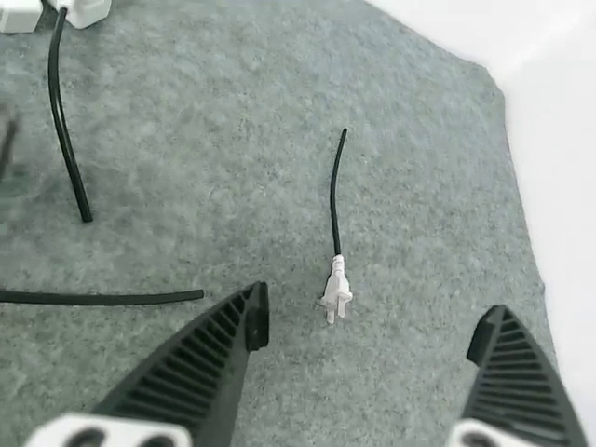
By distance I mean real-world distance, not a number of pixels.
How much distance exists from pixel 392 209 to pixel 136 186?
0.227 meters

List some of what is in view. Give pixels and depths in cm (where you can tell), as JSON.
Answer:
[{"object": "loose black cord", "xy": [97, 299]}, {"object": "loose white two-prong plug", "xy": [335, 294], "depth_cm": 31.0}]

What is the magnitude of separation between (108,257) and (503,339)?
212 mm

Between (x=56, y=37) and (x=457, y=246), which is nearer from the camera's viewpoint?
(x=56, y=37)

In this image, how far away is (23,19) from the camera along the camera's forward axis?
0.248 metres

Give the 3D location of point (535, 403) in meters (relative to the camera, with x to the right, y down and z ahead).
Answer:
(0.048, 0.036, 0.084)

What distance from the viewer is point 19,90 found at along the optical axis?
251 mm

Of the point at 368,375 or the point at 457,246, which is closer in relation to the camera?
the point at 368,375

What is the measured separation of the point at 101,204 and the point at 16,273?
0.057 meters

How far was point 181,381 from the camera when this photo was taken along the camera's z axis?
3.53 inches

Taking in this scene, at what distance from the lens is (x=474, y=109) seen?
52.3 centimetres

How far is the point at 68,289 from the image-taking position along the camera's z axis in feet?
0.753

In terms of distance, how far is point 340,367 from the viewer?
0.996ft

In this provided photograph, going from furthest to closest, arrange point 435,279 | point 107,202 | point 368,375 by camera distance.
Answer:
point 435,279
point 368,375
point 107,202

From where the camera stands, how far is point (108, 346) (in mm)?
230

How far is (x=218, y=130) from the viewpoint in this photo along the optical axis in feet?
1.027

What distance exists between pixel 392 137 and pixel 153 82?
23.4 centimetres

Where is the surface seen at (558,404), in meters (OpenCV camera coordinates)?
(0.051, 0.036, 0.082)
